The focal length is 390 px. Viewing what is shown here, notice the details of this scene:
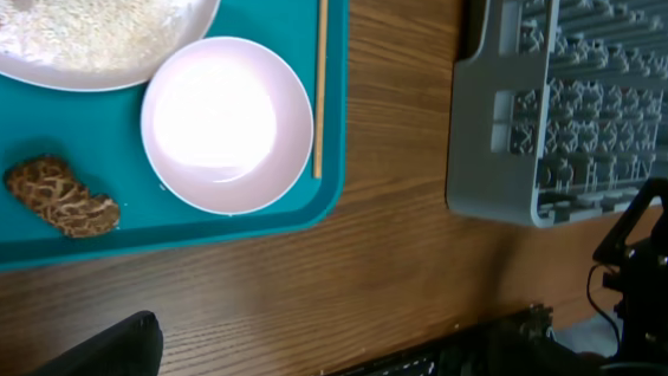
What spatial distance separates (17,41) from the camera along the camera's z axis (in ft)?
0.749

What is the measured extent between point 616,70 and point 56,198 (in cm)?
63.3

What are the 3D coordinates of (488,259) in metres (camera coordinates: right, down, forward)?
(0.205, 0.095, 0.509)

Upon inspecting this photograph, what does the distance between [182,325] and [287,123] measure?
18.7 cm

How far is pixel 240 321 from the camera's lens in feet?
1.111

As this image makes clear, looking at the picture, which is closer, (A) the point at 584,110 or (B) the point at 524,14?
(B) the point at 524,14

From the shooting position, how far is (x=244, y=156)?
0.305 m

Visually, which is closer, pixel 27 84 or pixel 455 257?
pixel 27 84

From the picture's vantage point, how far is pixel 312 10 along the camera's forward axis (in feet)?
1.080

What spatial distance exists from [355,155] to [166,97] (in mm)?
181

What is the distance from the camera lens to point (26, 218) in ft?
0.809

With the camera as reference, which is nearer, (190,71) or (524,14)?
(190,71)

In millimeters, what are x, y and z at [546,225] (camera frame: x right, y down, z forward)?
(214, 38, 388)

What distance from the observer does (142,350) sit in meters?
0.084

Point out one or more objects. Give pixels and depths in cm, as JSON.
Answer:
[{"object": "pale bowl", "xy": [227, 124], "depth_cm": 29.2}]

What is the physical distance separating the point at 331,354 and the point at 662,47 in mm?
596

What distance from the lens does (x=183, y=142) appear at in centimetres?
27.6

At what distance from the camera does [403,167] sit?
1.352 feet
